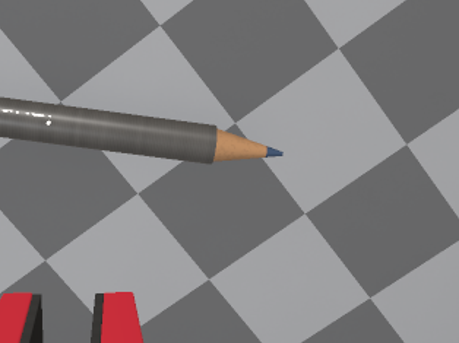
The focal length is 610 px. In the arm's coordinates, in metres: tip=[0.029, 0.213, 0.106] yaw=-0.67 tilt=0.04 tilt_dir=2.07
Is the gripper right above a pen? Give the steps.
Pen: at (44, 123)
Spot straight below the gripper: (95, 209)
Offset right in the picture ≈ -0.011 m
Offset up in the picture ≈ 0.026 m
Picture right, in the arm's axes = (cos(yaw), sin(yaw)) = (cos(-0.67), sin(-0.67)) = (0.784, -0.621)
Picture up, in the arm's axes = (-sin(yaw), cos(yaw)) = (0.621, 0.784)
Move = offset right × picture right + offset up × picture up = -0.011 × (0.784, -0.621) + 0.026 × (0.621, 0.784) = (0.008, 0.027) m
New position = tip + move = (0.029, 0.213) + (0.008, 0.027) = (0.037, 0.240) m
Length of the move = √(0.008² + 0.027²) = 0.028 m
Lined up (within 0.02 m)? 0.028 ≥ 0.02, so no
